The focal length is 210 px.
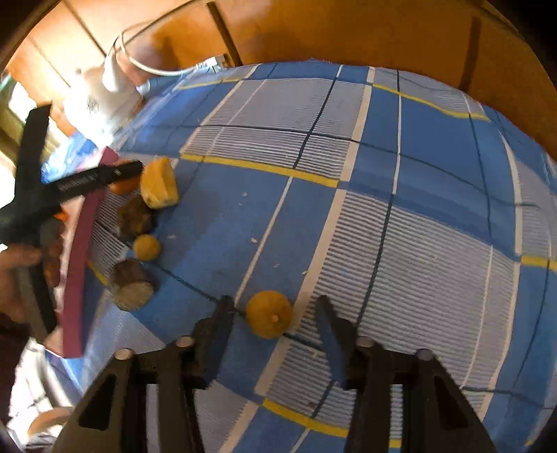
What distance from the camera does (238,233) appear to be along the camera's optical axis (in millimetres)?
154

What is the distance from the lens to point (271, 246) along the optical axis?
145mm

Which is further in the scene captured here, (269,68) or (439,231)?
(269,68)

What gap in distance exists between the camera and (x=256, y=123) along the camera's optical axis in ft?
0.635

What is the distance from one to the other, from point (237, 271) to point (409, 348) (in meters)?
0.125

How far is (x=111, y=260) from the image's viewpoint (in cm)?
17.7

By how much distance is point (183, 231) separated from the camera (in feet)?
0.548

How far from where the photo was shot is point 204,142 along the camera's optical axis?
0.666 feet

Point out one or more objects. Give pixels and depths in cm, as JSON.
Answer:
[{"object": "small yellow fruit", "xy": [269, 314], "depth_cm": 10.8}]

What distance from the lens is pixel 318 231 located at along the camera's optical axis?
0.141m

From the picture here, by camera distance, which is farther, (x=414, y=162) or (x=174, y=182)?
(x=174, y=182)

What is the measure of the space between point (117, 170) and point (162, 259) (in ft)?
0.358

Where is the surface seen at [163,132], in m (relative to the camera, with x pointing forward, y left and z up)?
(0.236, 0.151, 0.150)

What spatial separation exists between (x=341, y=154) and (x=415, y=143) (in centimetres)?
7.4

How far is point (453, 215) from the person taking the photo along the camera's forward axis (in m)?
0.118

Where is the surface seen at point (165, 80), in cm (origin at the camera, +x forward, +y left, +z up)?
(34.5, 25.3, 37.8)

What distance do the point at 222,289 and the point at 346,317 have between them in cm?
8.3

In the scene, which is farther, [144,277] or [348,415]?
[144,277]
